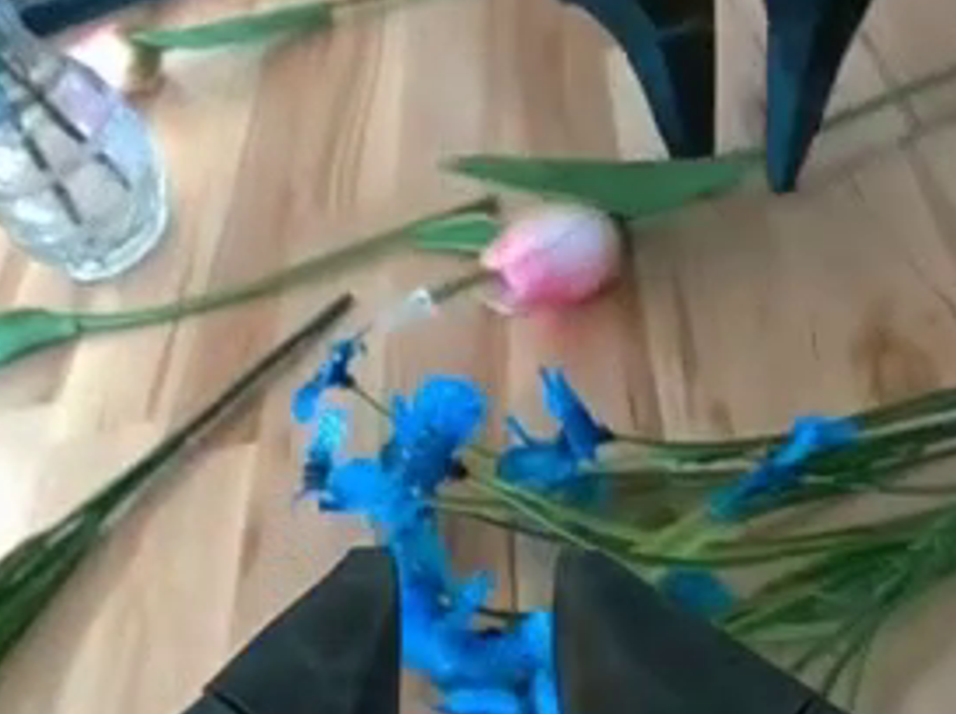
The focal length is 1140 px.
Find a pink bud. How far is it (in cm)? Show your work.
Pixel: (558, 250)
Edges: (502, 281), (617, 228)
Size in pixels = √((617 − 502)² + (281 − 228)²) = 127 px
Actual size ≈ 3.9 cm
Distance from the camera = focal length × actual size ÷ size in pixels = 1140 × 3.9 ÷ 127 = 35.0 cm
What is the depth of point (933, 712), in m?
0.24
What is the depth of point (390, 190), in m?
0.45
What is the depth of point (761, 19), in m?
0.43
